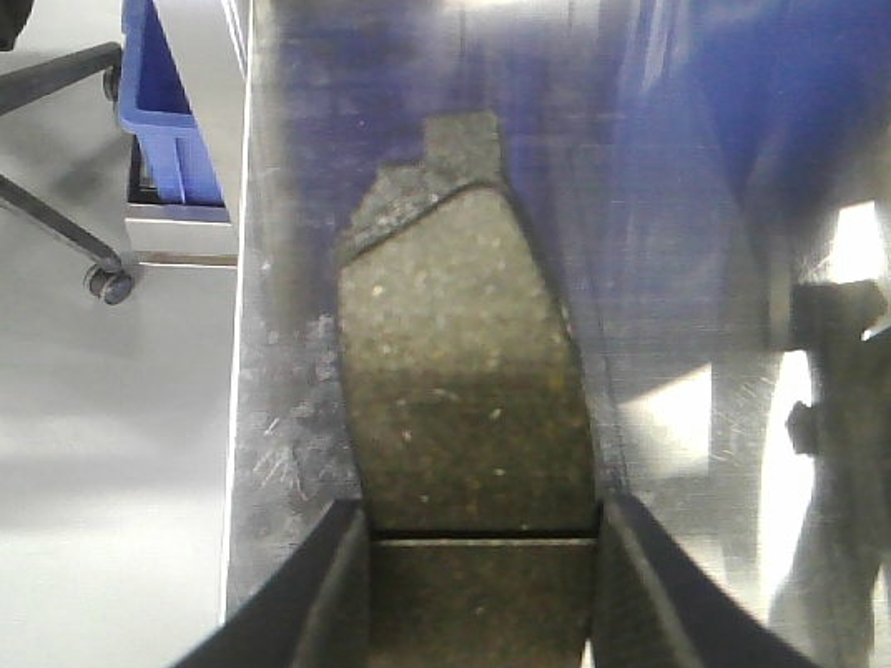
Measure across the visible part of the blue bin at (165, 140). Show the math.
Real size: about 20.7 cm
Opposite edges: (123, 25), (188, 203)
Apparent size = sqrt((188 - 123)^2 + (203 - 25)^2) = 189 px
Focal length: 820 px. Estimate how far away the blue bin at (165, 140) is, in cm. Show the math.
Depth = focal length * real size / apparent size = 820 * 20.7 / 189 = 89.8 cm
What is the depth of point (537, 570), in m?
0.116
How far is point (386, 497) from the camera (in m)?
0.113
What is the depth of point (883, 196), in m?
0.484
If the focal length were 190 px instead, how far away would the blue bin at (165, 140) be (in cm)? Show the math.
Depth = focal length * real size / apparent size = 190 * 20.7 / 189 = 20.8 cm
